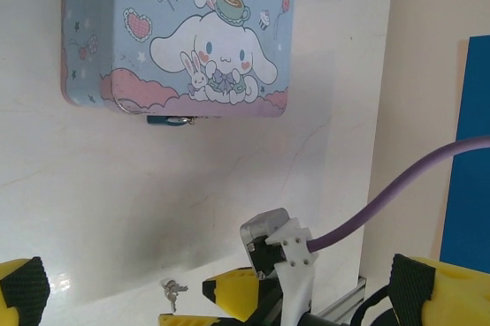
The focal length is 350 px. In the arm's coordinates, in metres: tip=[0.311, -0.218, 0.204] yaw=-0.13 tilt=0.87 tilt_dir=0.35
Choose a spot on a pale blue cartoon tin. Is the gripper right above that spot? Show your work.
Pale blue cartoon tin: at (174, 23)
Going straight down, the gripper lands at: (7, 179)
Error right in the image ≈ 0.077 m
Error up in the image ≈ 0.096 m
Image right, in the arm's axes = (cos(yaw), sin(yaw)) = (cos(-0.13), sin(-0.13)) = (0.992, -0.130)
Image up, in the arm's axes = (-sin(yaw), cos(yaw)) = (0.130, 0.992)
Move = error right × image right + error up × image up = 0.077 × (0.992, -0.130) + 0.096 × (0.130, 0.992) = (0.089, 0.085) m
Goal = tip + move = (0.311, -0.218) + (0.089, 0.085) = (0.400, -0.133) m
Length of the move = √(0.089² + 0.085²) = 0.123 m
Lined up (within 0.02 m)? 0.123 ≥ 0.02, so no
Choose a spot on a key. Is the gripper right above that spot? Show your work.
Key: at (172, 291)
Going straight down, the gripper lands at: (7, 179)
Error right in the image ≈ 0.136 m
Error up in the image ≈ -0.132 m
Image right, in the arm's axes = (cos(yaw), sin(yaw)) = (cos(-0.13), sin(-0.13)) = (0.992, -0.130)
Image up, in the arm's axes = (-sin(yaw), cos(yaw)) = (0.130, 0.992)
Move = error right × image right + error up × image up = 0.136 × (0.992, -0.130) + (-0.132) × (0.130, 0.992) = (0.118, -0.149) m
Goal = tip + move = (0.311, -0.218) + (0.118, -0.149) = (0.429, -0.367) m
Length of the move = √(0.118² + (-0.149)²) = 0.190 m
Lined up (within 0.02 m)? 0.190 ≥ 0.02, so no
